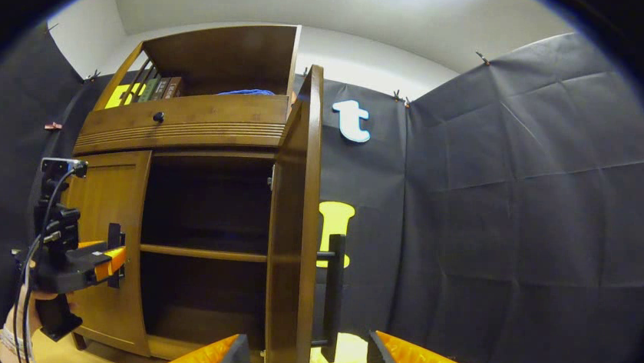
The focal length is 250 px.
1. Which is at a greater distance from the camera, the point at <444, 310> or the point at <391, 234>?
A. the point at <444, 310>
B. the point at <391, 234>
B
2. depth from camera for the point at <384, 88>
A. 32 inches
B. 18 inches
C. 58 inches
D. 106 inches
C
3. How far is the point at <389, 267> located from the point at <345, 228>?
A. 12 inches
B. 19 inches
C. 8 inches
A
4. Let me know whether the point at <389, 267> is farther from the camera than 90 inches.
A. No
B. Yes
A
